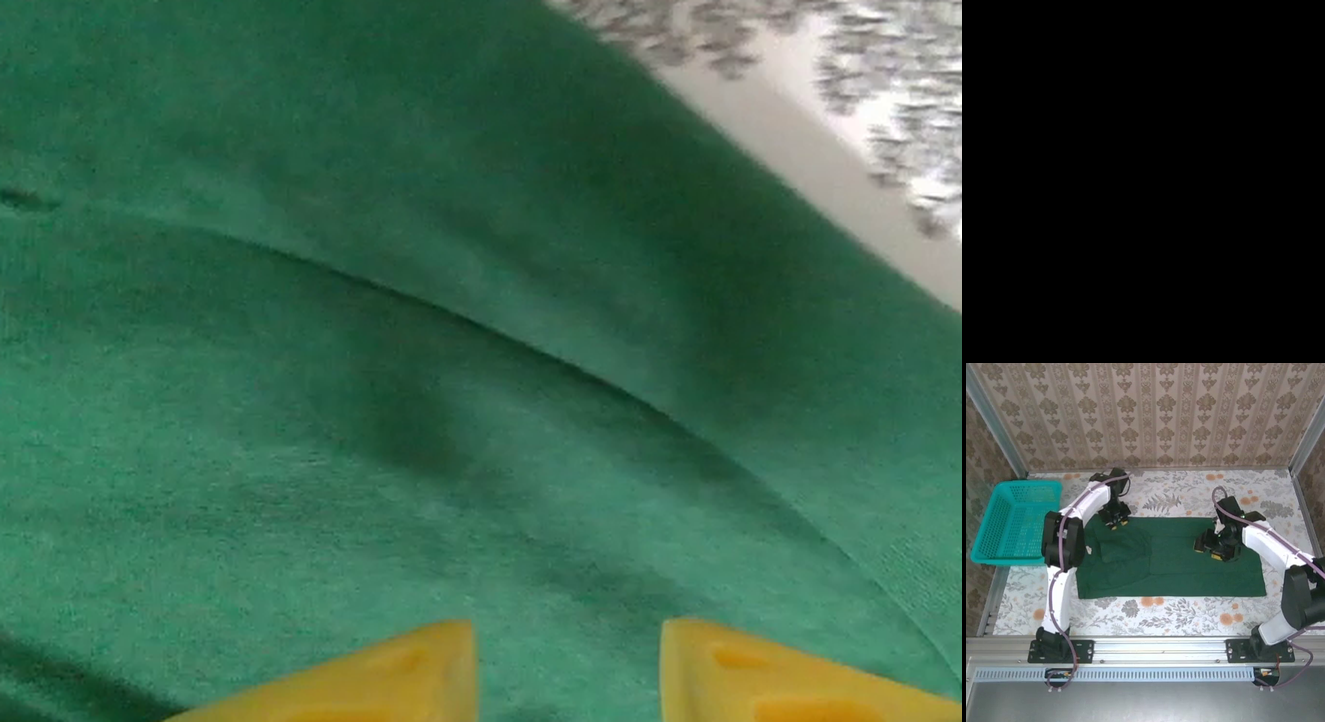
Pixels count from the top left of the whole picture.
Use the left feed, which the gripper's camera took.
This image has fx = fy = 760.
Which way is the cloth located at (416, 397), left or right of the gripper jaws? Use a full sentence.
Compared with the jaws, the cloth located at (416, 397) is off to the left.
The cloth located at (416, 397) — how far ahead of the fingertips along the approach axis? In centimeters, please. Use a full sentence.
Looking down the gripper's axis, the fingertips are behind the cloth located at (416, 397) by 2.3 centimeters.
